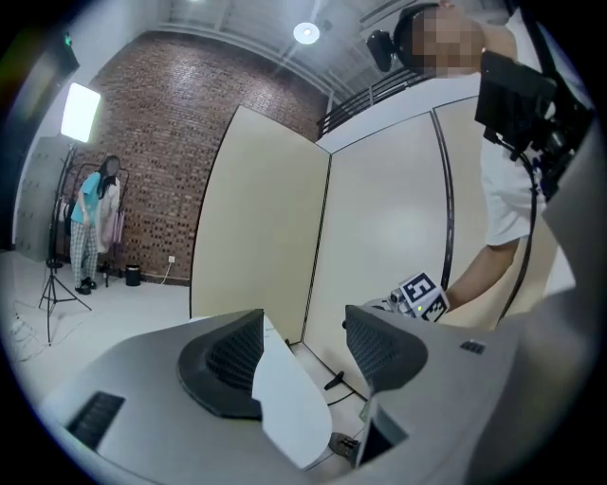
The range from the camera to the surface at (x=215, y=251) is 0.742m.
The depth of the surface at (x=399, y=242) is 0.642m.
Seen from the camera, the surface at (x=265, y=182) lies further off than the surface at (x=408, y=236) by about 0.278m.
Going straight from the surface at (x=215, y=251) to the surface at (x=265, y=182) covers 0.530m.
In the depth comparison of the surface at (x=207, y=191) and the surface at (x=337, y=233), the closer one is the surface at (x=207, y=191).
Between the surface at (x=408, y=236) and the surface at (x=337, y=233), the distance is 0.487m.
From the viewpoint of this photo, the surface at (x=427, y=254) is 0.524m away.
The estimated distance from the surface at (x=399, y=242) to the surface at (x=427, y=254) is 0.146m.
